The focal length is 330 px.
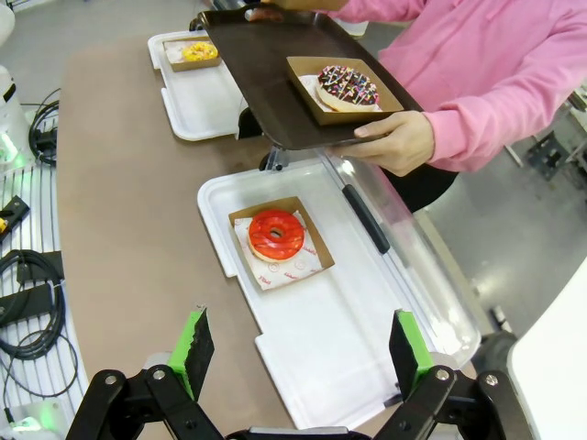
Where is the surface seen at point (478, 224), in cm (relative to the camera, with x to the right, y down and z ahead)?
(126.7, -2.0, 204.7)

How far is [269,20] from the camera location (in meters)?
0.544

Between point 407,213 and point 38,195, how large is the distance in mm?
850

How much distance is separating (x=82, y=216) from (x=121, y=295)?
0.549 ft

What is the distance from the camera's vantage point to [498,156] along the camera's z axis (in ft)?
8.465

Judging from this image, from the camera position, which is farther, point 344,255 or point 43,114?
point 43,114

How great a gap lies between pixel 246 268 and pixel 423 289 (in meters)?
0.312

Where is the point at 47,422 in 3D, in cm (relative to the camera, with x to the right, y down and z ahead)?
(-44.7, 35.4, 40.2)

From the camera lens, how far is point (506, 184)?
2398 millimetres

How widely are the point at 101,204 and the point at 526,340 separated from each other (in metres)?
0.913

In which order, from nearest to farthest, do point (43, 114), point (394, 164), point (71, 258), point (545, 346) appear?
point (394, 164) < point (71, 258) < point (545, 346) < point (43, 114)

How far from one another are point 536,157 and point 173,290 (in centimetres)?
353.9

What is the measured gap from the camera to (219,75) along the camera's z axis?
75.6 centimetres

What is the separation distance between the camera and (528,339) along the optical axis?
1.937 feet

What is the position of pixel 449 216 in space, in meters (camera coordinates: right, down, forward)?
(1.012, -0.067, 1.999)

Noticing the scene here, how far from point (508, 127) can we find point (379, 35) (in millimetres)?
3437

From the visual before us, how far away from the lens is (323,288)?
1.733 ft

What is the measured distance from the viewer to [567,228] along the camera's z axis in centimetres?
239.5

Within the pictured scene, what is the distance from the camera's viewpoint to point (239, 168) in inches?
24.52

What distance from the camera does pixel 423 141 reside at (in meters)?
0.388

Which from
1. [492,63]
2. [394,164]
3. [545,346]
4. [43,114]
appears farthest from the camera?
[43,114]

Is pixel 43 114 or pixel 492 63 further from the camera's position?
pixel 43 114

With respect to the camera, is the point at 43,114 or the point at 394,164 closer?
the point at 394,164
